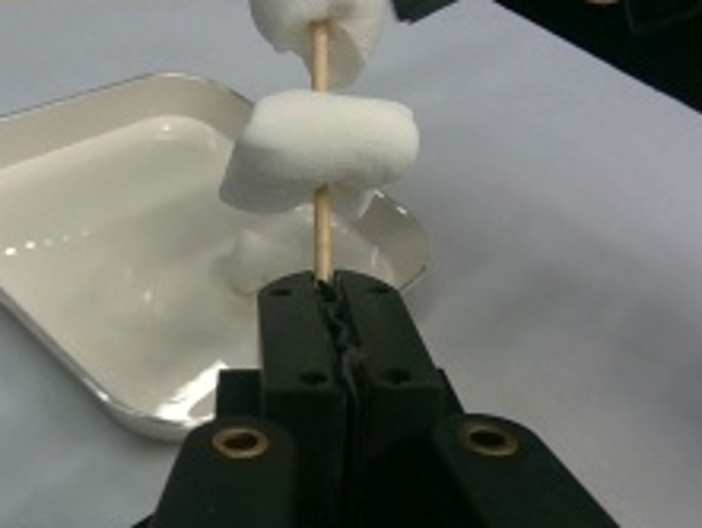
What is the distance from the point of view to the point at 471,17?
0.528m

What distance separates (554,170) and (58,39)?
268 millimetres

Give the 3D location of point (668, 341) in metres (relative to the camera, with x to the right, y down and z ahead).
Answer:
(0.133, 0.034, 0.310)

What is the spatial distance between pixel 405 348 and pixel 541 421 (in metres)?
0.179

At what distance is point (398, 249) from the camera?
28.0cm

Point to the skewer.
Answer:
(319, 227)

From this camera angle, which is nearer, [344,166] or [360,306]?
[360,306]

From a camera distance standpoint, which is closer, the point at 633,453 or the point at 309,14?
the point at 309,14

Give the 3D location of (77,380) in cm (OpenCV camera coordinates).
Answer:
(-8.3, 3.5, 19.9)

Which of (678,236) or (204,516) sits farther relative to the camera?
(678,236)

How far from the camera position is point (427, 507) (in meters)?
0.077

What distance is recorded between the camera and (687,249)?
1.220ft

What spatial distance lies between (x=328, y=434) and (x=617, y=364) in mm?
236

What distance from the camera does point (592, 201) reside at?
379mm

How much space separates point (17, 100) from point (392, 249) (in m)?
0.176

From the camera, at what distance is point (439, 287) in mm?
287

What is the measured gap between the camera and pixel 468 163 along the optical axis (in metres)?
0.370

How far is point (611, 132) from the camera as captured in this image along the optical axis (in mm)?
450
